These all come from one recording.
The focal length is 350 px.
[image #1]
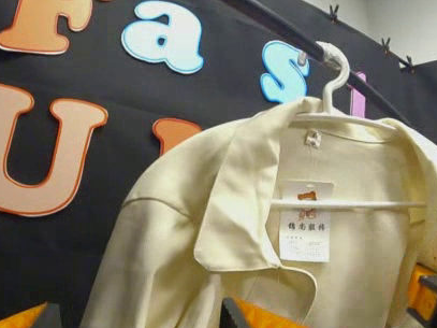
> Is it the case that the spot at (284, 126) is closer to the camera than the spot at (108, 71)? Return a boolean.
True
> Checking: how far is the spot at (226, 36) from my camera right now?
Roughly 93.1 cm
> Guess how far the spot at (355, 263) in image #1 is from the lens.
Roughly 30.3 cm
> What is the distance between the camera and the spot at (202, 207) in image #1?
Roughly 28.3 cm
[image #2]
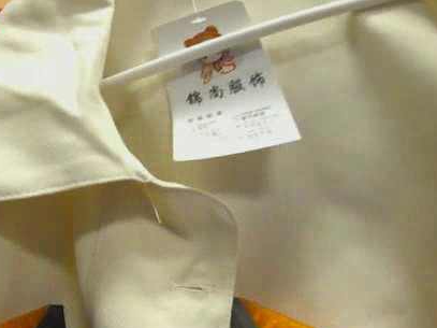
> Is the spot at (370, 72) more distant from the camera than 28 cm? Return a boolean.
False
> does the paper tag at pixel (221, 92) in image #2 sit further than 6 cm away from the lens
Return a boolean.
True
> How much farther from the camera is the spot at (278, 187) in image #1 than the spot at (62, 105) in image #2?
21.1 cm
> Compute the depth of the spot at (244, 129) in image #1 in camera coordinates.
Roughly 30.1 cm
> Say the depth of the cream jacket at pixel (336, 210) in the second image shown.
Roughly 12.4 cm
